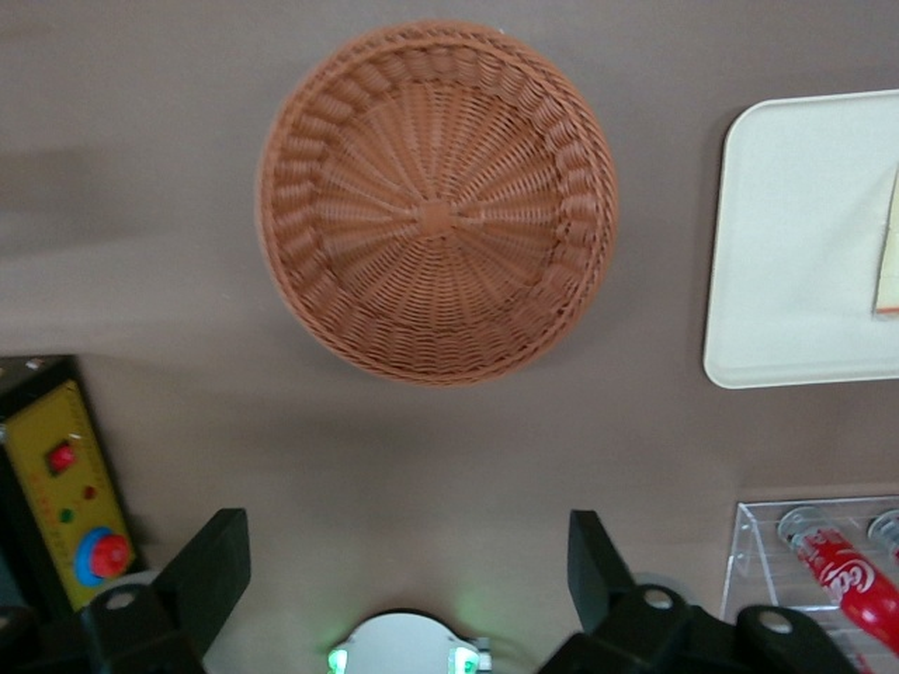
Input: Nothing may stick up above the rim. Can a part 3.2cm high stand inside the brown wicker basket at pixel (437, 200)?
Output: Yep
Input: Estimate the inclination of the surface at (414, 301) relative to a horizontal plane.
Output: 3 deg
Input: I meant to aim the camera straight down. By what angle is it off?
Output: 21 deg
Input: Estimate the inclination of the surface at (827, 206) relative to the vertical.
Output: 90 deg
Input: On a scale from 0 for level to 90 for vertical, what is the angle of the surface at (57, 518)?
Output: 90 deg
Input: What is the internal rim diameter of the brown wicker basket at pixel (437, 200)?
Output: 27.2cm
